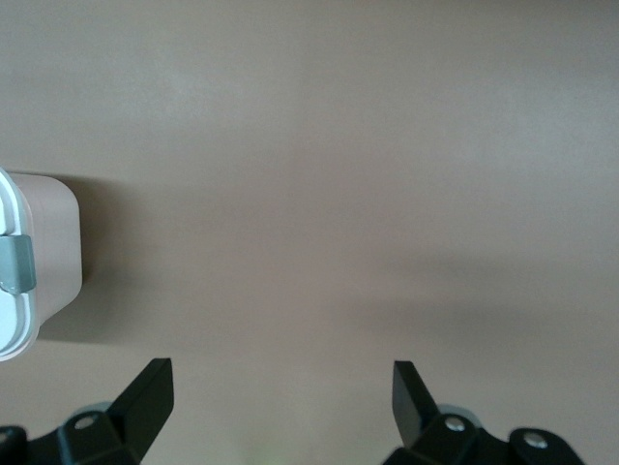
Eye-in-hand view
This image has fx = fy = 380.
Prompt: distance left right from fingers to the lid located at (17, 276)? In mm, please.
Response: About 310 millimetres to the left.

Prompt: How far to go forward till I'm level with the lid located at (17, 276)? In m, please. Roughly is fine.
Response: 0.25 metres from the fingertips.

